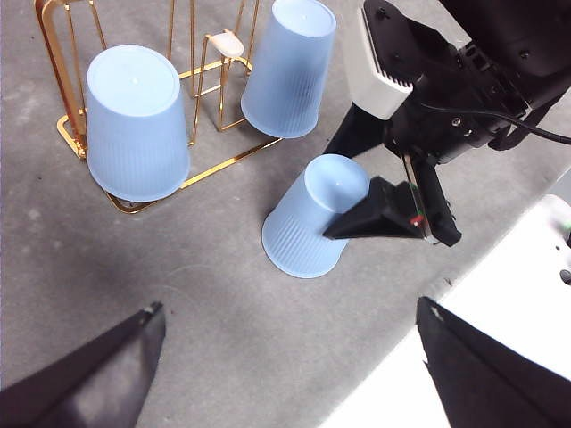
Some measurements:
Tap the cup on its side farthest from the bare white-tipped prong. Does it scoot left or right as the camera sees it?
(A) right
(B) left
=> B
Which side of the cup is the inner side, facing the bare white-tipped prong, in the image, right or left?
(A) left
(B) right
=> A
